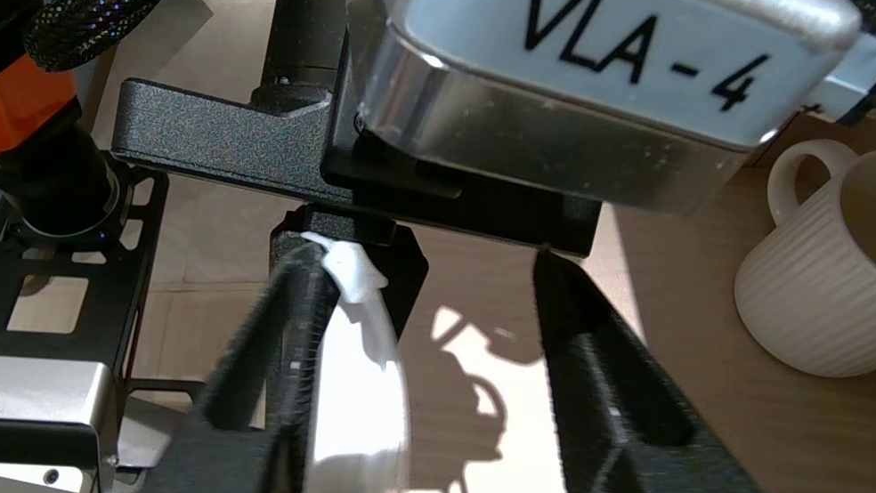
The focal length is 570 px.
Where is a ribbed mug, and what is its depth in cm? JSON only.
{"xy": [833, 270], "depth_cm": 28.3}
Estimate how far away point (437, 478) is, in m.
0.31
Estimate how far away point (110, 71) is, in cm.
179.5
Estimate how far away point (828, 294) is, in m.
0.29
